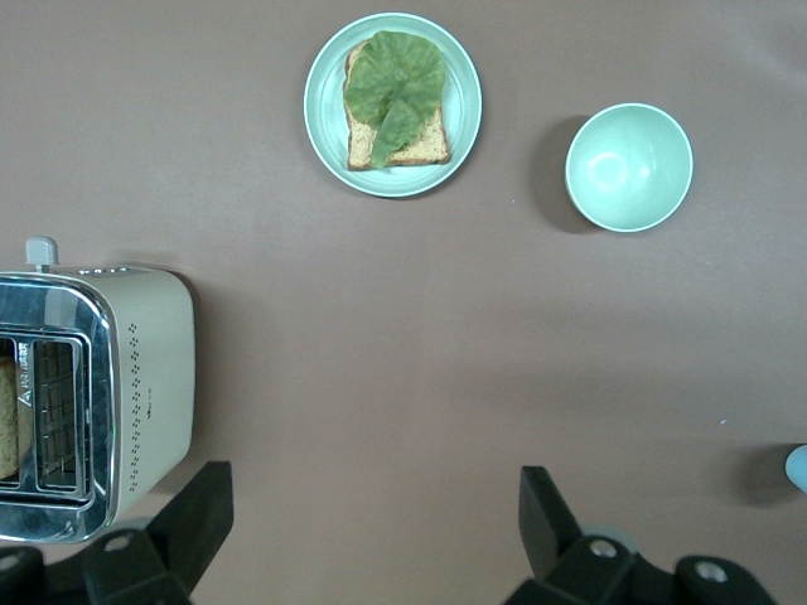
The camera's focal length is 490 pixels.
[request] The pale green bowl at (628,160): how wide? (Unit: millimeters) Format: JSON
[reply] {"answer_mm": 134}
